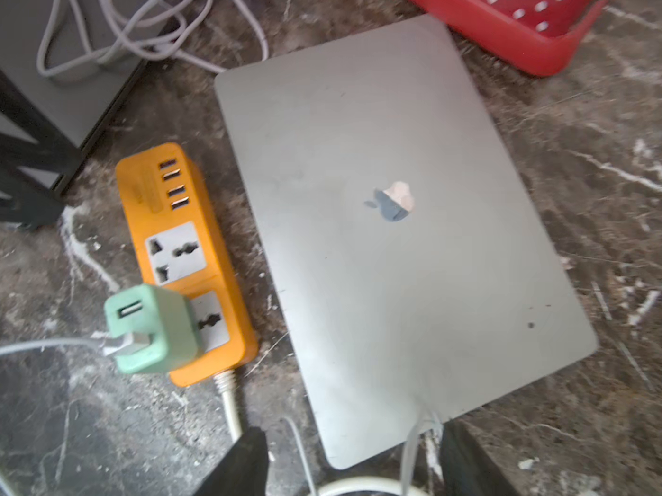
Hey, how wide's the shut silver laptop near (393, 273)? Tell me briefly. 21.0cm wide.
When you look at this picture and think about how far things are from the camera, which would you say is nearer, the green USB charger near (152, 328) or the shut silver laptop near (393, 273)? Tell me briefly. The green USB charger, by the look of it.
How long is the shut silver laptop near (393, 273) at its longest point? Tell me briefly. Roughly 30.2cm.
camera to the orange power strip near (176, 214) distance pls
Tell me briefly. Looks like 22.3cm.
